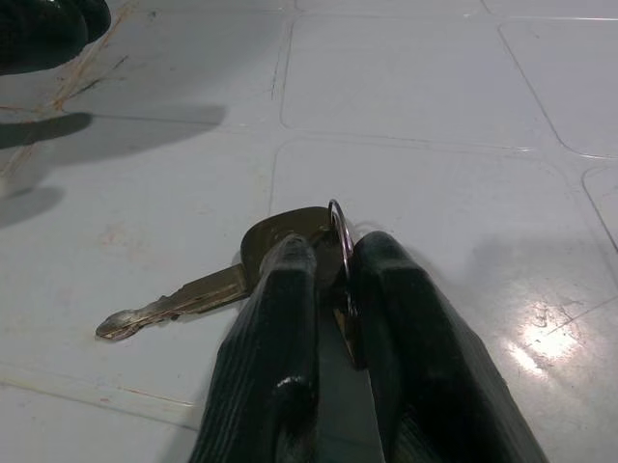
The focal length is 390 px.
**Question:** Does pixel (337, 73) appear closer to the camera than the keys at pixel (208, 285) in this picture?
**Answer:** no

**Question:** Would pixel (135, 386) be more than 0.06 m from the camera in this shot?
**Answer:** yes

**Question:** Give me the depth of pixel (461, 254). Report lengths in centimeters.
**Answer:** 11.9 cm or so.

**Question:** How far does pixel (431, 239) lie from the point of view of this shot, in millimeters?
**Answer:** 123 mm.

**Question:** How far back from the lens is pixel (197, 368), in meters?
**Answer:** Estimated at 0.101 m.

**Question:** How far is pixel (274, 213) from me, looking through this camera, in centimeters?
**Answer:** Looks like 13.3 cm.

